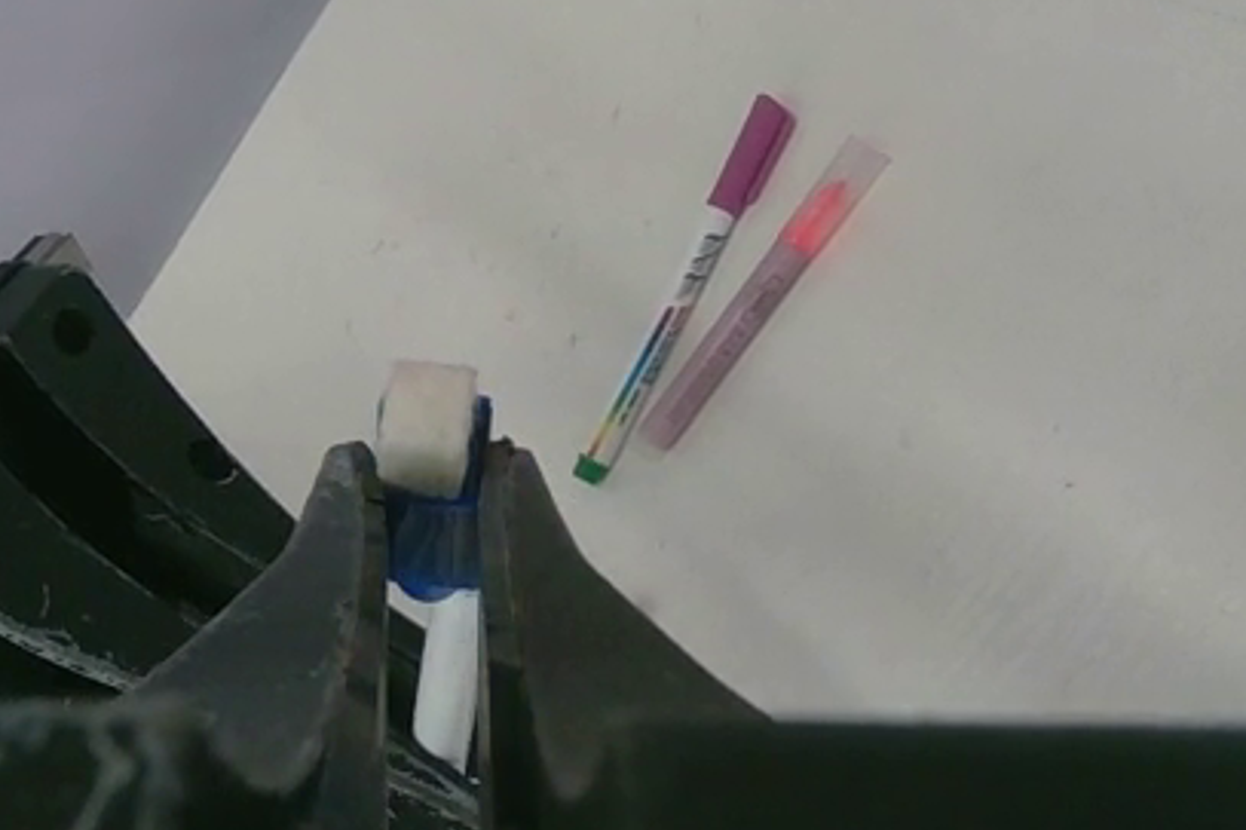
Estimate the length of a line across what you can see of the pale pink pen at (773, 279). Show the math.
True size ~ 11.5 cm
Endpoints: (651, 446), (872, 145)
Size in the image = sqrt((872 - 651)**2 + (446 - 145)**2) = 373 px
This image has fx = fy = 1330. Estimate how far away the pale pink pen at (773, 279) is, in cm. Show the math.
Depth = focal length * true size / size in the image = 1330 * 11.5 / 373 = 41.0 cm
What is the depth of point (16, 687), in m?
0.205
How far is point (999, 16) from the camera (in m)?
0.393
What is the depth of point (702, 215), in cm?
44.4
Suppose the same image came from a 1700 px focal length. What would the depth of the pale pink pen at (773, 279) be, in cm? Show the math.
Depth = focal length * true size / size in the image = 1700 * 11.5 / 373 = 52.4 cm
